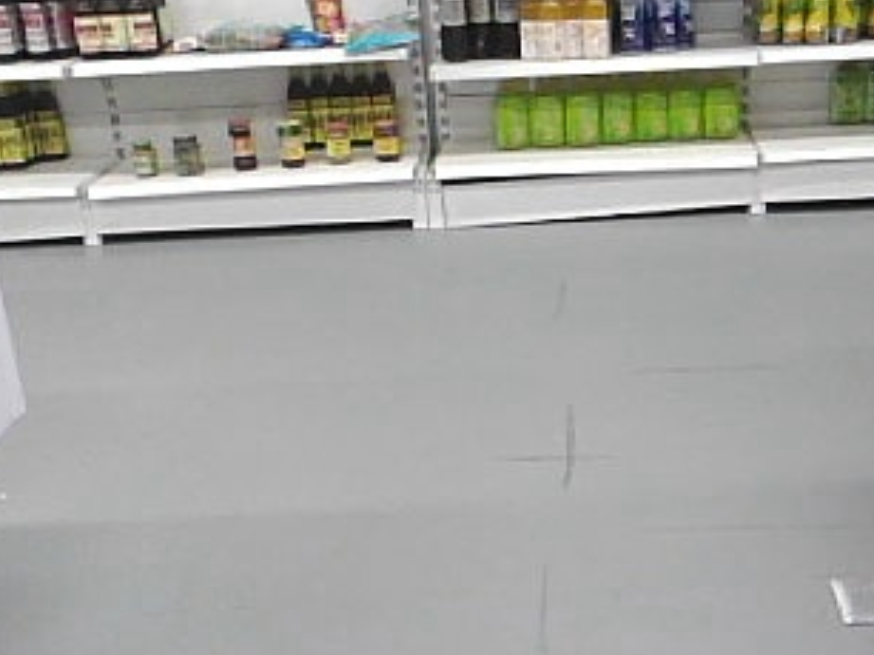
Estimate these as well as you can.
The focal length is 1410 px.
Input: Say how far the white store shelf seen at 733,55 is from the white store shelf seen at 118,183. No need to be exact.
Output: Around 1747 millimeters
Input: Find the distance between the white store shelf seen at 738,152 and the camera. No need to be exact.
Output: Around 3942 millimeters
